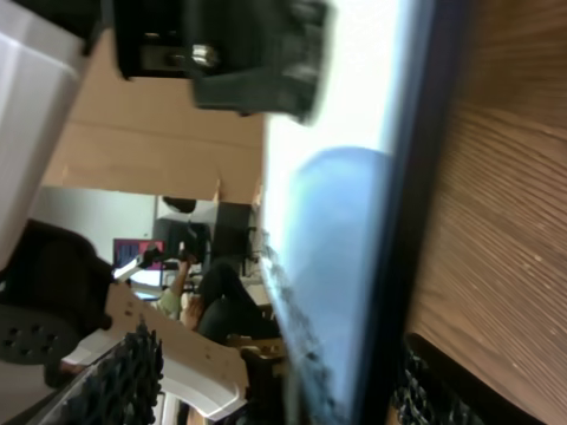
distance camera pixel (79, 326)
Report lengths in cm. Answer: About 28.4 centimetres
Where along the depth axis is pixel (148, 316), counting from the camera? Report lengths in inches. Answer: About 13.9 inches
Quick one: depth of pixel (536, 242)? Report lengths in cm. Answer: About 26.7 centimetres
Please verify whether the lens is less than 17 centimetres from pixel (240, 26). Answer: Yes
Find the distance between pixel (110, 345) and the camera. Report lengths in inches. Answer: About 12.1 inches
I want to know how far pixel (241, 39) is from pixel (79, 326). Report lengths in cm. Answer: About 26.2 centimetres
